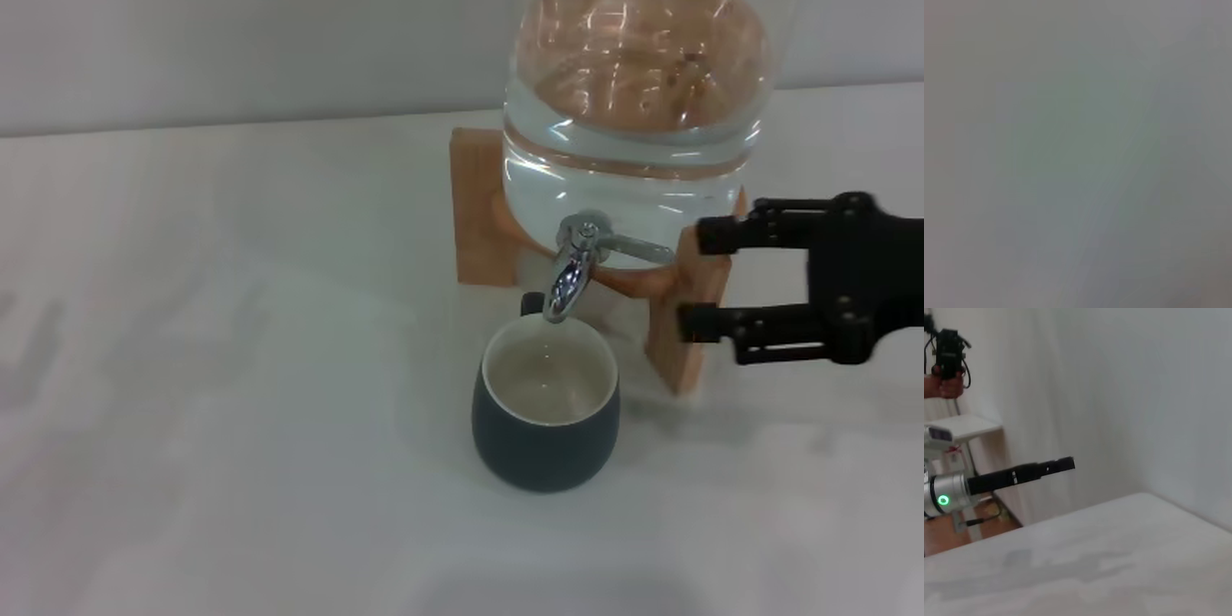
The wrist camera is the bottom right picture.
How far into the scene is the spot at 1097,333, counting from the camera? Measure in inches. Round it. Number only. 39
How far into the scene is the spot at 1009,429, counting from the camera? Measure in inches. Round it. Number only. 81
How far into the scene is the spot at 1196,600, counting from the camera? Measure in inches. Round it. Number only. 23
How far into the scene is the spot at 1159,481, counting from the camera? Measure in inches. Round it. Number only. 36
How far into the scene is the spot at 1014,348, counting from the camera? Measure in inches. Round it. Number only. 64
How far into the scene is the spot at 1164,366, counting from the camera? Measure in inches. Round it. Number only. 31
